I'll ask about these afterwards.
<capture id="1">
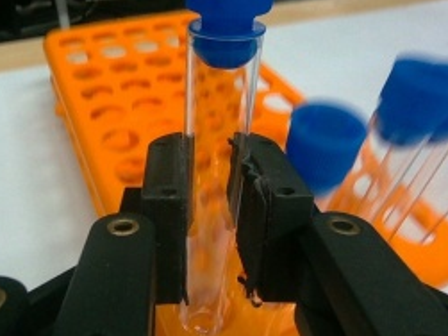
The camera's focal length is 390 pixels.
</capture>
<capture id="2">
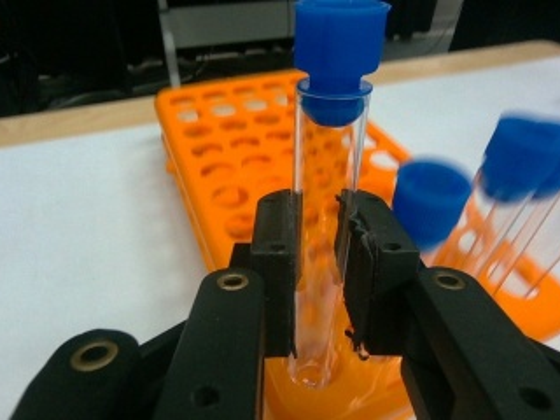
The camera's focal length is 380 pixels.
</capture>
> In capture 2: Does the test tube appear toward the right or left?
right
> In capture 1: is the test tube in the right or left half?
right
